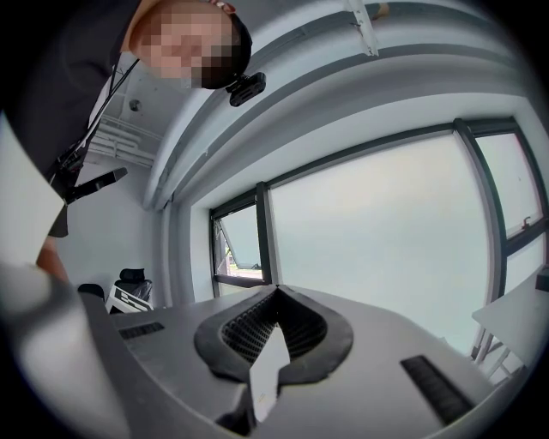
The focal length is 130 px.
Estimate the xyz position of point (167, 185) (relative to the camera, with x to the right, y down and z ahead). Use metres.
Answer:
(-1.240, -0.375, 1.187)

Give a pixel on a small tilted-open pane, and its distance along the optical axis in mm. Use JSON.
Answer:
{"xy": [236, 249], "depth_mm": 1606}

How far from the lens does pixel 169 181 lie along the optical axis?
1135mm

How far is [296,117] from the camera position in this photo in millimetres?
660

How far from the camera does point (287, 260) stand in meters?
1.00

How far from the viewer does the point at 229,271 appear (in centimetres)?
158.1

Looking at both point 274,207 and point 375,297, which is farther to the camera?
point 274,207

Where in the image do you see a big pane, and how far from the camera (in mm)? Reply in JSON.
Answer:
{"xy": [395, 249], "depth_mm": 605}

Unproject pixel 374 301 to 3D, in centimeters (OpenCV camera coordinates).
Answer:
(61.2, 52.2, 62.4)

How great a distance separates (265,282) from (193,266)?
2.955 ft

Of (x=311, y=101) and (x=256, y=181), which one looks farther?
(x=256, y=181)

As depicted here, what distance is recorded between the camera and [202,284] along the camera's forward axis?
1.29 meters

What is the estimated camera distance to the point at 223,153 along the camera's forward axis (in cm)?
98.7

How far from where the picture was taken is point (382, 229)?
0.66m

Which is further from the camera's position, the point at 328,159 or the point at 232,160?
the point at 232,160

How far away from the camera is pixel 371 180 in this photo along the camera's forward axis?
0.72m

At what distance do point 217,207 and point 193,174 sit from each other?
1.630 ft

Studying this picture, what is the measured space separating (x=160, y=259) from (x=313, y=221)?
2.42m

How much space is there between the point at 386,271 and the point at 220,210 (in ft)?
5.48
